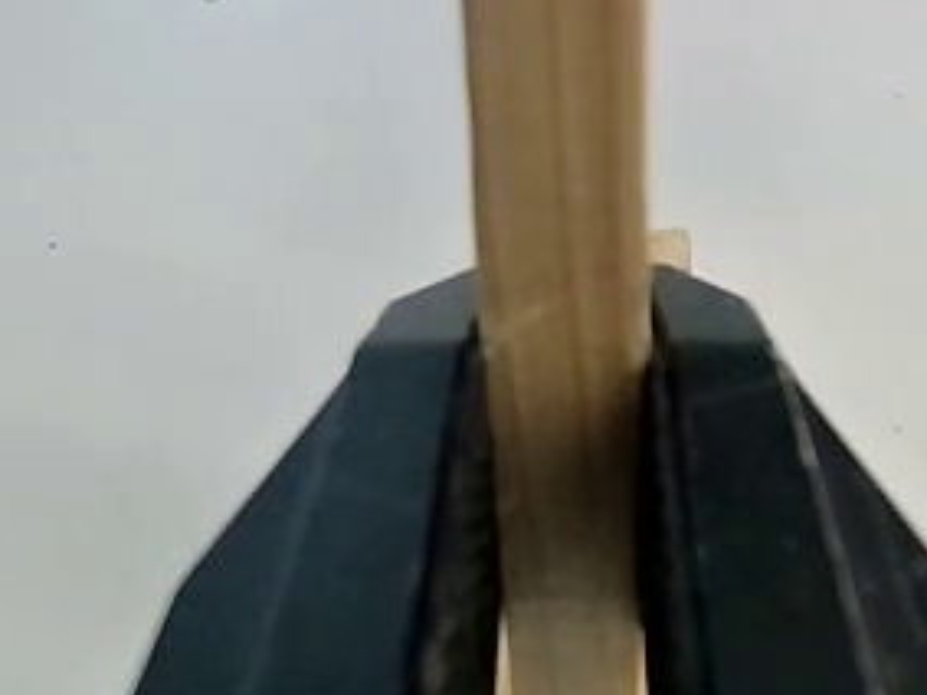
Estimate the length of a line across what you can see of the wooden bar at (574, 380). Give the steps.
Real span ≈ 1.2 cm
Endpoints: (485, 382), (642, 379)
Span in pixels = sqrt((642 - 485)^2 + (382 - 379)^2) = 157 px
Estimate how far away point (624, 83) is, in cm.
6.8
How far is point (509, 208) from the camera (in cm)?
7.1
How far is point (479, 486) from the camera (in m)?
0.07
